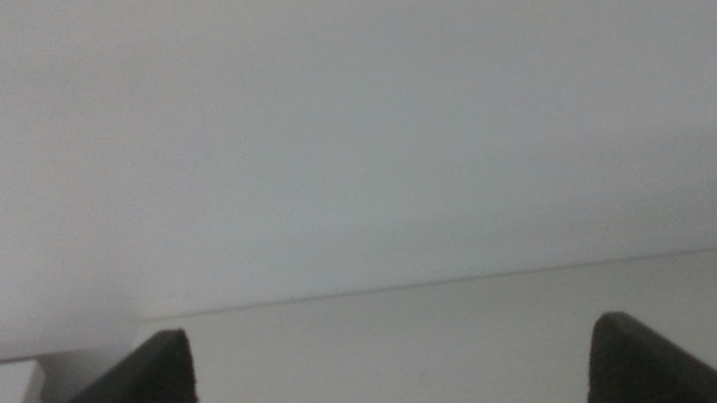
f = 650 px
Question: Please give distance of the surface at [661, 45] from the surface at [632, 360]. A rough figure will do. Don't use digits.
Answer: Five hundred thirty-two millimetres

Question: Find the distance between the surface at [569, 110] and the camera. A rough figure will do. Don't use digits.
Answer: Five hundred ninety-one millimetres

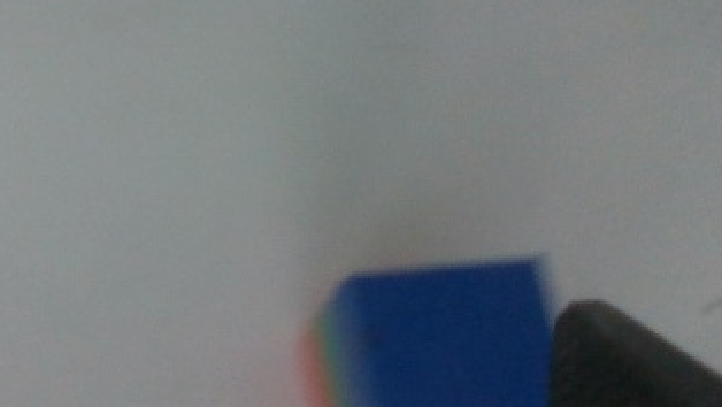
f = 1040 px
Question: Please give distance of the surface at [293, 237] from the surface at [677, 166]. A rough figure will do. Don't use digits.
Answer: One hundred fifty-seven millimetres

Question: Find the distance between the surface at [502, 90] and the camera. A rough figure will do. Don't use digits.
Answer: Four hundred forty-three millimetres

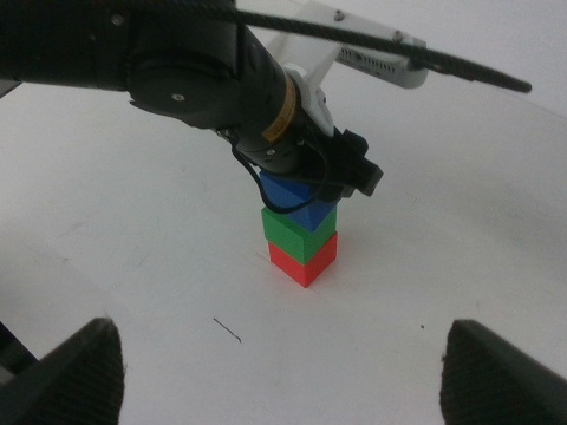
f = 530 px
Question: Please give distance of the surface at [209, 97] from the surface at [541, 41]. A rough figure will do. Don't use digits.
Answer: Five hundred nineteen millimetres

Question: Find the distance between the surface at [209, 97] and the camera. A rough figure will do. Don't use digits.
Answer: Two hundred forty-seven millimetres

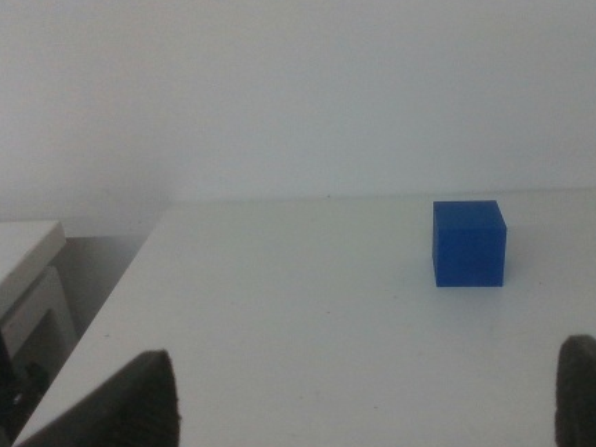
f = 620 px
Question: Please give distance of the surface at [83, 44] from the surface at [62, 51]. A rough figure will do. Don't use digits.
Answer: Twenty-two millimetres

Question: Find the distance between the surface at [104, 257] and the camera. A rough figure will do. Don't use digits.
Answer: Seven hundred sixteen millimetres

